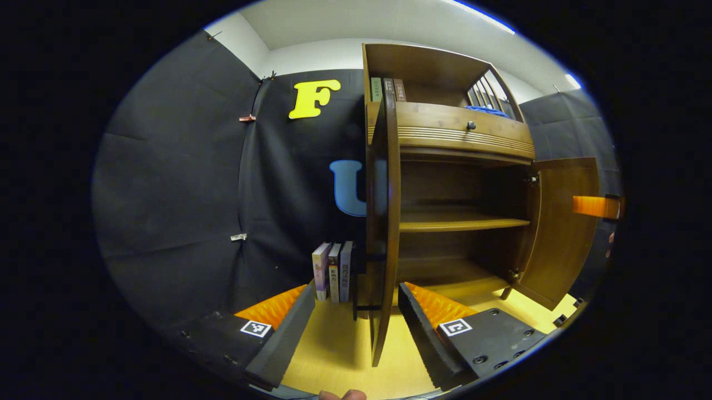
Estimate the distance between the camera and the spot at pixel x=220, y=265. Answer: 0.622 m
What's the depth of the spot at pixel x=412, y=277 in this frame? Answer: 0.639 m
What is the direct line distance between the spot at pixel x=498, y=156 and the spot at pixel x=370, y=148? Answer: 0.385 m
Which is closer: the spot at pixel x=230, y=224, the spot at pixel x=428, y=119? Answer: the spot at pixel x=428, y=119
At what distance from the camera does the spot at pixel x=370, y=148 appear? Answer: 0.424 m
In this picture, how far from the camera is the spot at pixel x=464, y=116? Answer: 0.381 m
Camera distance of the spot at pixel x=498, y=156? Answer: 0.378 m
